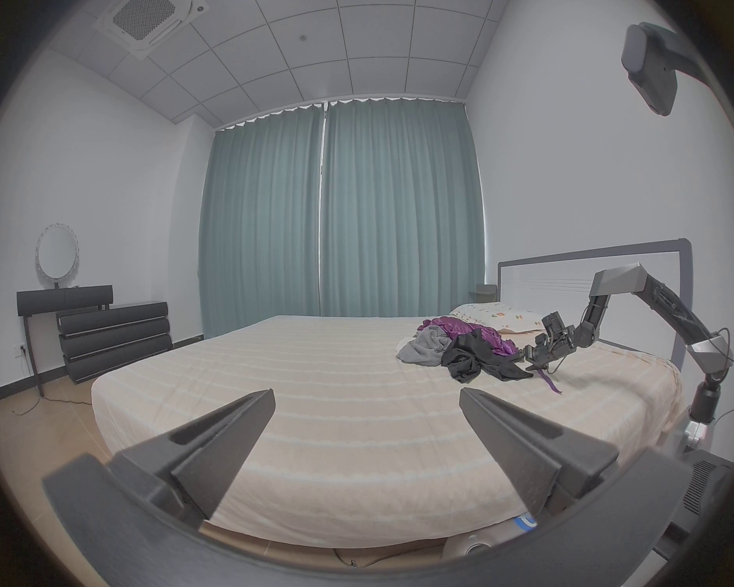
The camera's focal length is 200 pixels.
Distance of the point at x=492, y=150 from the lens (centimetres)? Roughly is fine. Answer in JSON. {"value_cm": 148}
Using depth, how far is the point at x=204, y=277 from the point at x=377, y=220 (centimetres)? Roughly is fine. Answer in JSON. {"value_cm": 218}
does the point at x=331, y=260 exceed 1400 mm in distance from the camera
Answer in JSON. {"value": true}
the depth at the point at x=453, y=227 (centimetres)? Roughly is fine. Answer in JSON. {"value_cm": 189}
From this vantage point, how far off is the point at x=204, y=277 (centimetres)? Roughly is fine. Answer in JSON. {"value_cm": 209}
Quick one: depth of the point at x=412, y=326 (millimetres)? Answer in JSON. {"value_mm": 1311}
